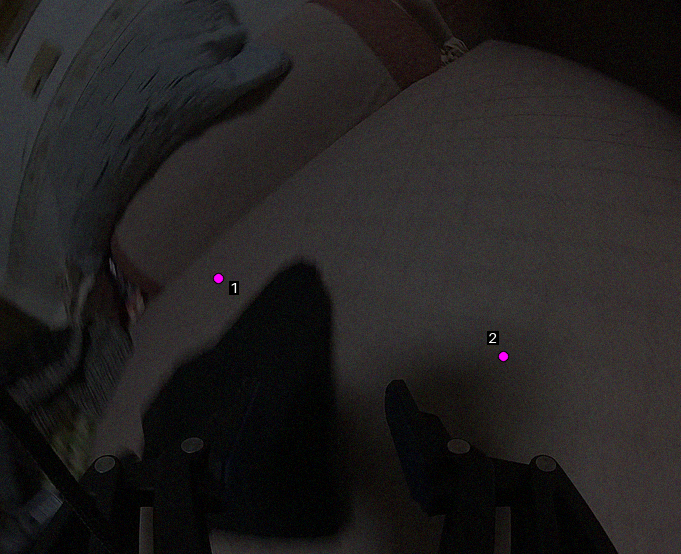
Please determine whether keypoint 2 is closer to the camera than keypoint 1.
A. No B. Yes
B.
